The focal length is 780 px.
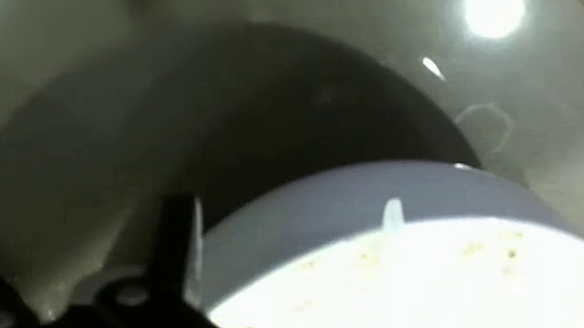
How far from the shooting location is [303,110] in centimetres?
24.1

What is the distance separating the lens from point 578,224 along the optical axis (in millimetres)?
292

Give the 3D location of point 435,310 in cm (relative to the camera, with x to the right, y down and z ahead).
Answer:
(3.9, 4.1, 21.9)

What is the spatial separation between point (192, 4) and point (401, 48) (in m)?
0.07

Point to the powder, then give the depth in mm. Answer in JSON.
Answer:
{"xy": [445, 307], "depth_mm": 219}

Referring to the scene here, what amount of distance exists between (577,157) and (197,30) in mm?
141

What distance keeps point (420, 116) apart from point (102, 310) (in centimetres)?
16.0

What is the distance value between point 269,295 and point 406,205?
4.0 cm

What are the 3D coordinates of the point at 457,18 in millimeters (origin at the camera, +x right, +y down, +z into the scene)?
(50, -44, 237)

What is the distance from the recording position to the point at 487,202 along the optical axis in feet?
0.65

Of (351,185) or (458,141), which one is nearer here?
(351,185)

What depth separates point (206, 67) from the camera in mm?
227

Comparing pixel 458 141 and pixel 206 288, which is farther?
pixel 458 141

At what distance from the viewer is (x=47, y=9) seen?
207mm

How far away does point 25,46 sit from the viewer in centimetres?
21.1

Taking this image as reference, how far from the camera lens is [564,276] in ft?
0.69

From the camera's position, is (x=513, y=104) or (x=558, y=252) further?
(x=513, y=104)

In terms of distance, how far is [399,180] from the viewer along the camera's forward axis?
20.4 cm
